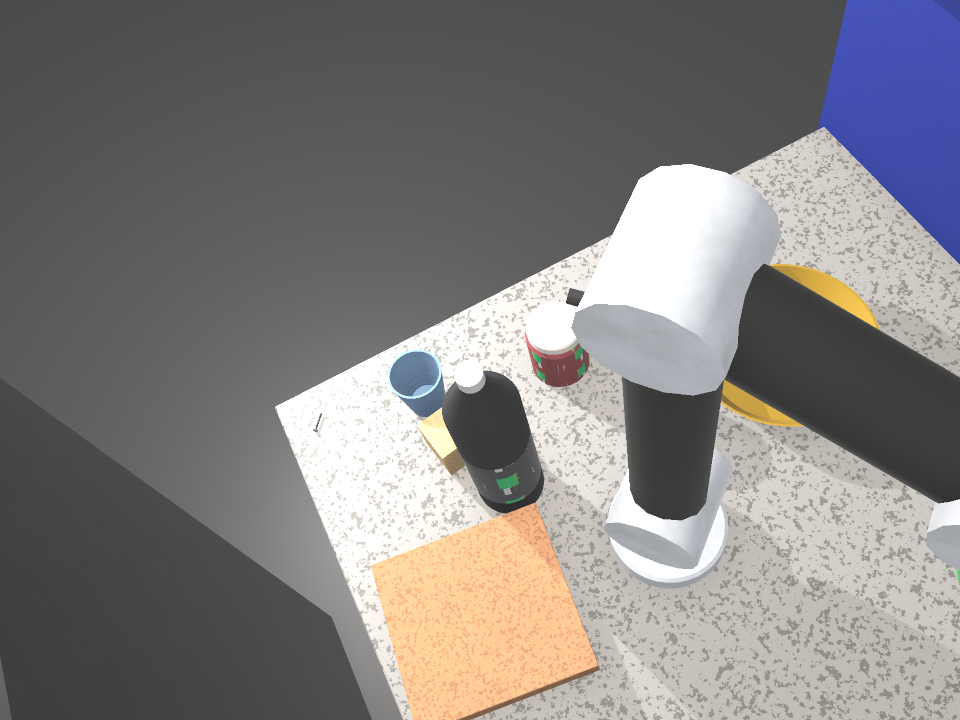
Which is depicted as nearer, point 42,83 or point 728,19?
point 728,19

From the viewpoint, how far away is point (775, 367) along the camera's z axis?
1.960 ft

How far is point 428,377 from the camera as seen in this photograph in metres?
1.26

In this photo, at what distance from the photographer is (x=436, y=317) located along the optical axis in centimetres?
242.9

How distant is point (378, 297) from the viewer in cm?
249.2

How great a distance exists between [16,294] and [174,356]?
611 millimetres

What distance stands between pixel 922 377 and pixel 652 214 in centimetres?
20.9

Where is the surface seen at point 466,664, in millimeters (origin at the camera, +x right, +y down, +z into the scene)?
(-16, 356, 1059)

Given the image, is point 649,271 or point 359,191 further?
point 359,191

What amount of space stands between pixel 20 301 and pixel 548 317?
2.12 metres

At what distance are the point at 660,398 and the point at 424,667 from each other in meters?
0.53

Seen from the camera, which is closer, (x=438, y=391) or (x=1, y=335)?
(x=438, y=391)

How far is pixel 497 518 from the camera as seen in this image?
1.14m

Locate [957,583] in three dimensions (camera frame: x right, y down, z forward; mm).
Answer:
(547, 256, 1038)

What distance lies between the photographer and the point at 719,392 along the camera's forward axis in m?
0.73

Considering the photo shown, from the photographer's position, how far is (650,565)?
1071 mm

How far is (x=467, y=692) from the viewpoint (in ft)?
3.42
